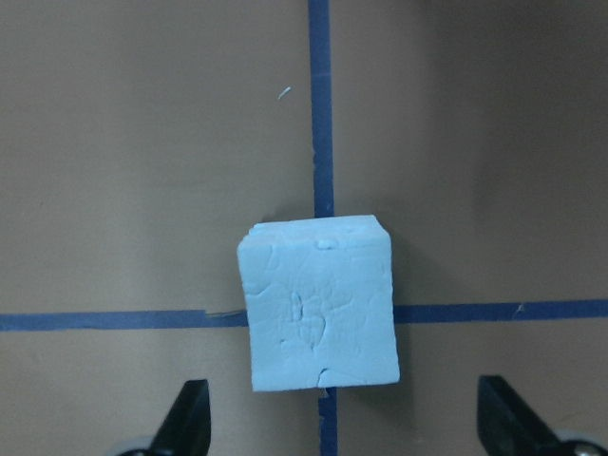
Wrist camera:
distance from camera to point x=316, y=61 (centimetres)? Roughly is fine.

20 centimetres

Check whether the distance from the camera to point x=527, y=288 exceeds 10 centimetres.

yes

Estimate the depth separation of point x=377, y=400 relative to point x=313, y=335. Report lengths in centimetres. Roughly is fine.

7 centimetres

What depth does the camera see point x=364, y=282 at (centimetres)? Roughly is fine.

16 centimetres

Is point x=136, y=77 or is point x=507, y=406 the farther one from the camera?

point x=136, y=77

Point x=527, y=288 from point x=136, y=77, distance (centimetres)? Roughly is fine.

22 centimetres

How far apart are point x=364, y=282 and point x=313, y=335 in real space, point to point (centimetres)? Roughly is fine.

3 centimetres

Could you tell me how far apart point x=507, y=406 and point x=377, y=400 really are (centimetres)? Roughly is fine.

12 centimetres

